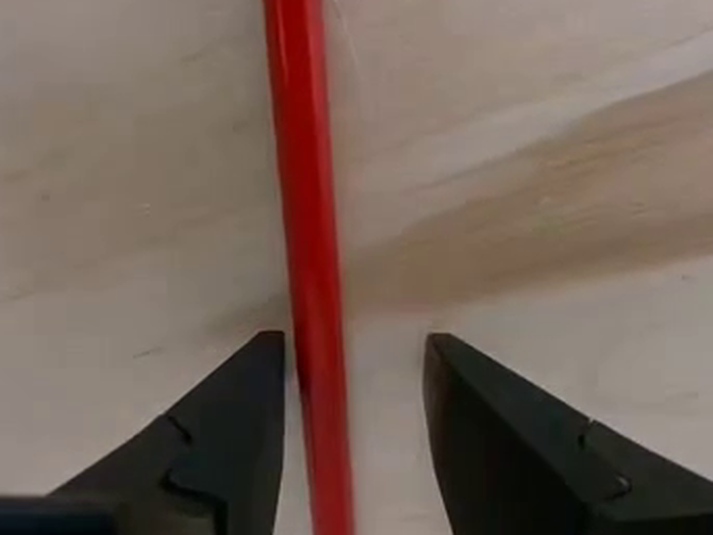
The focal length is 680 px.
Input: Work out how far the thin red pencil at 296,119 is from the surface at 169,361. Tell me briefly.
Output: ~1.8 inches
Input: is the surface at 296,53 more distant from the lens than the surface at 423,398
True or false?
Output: False.
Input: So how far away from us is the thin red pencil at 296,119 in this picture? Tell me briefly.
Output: Somewhere near 3.6 inches.
